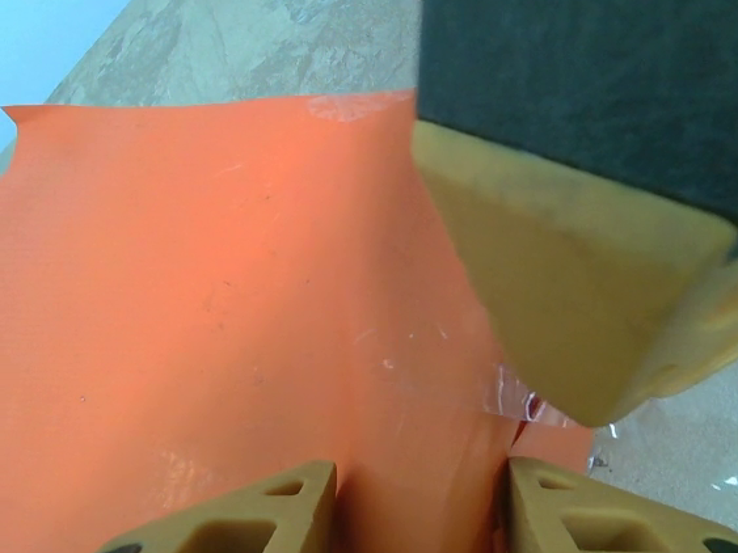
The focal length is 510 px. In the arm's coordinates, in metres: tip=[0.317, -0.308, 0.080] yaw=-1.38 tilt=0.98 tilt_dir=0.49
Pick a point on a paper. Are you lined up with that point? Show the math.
Paper: pixel (223, 274)
Spot straight below the gripper: (418, 483)
Offset right in the picture ≈ -0.051 m
Offset up in the picture ≈ 0.052 m
Picture right, in the arm's axes = (cos(yaw), sin(yaw)) = (cos(-1.38), sin(-1.38)) = (0.190, -0.982)
Picture up, in the arm's axes = (-sin(yaw), cos(yaw)) = (0.982, 0.190)
Move = offset right * picture right + offset up * picture up = -0.051 * (0.190, -0.982) + 0.052 * (0.982, 0.190) = (0.041, 0.060) m
Goal = tip + move = (0.317, -0.308) + (0.041, 0.060) = (0.358, -0.248) m
Length of the move = sqrt(0.041^2 + 0.060^2) = 0.073 m
Lined up (within 0.02 m)? 0.073 >= 0.02, so no
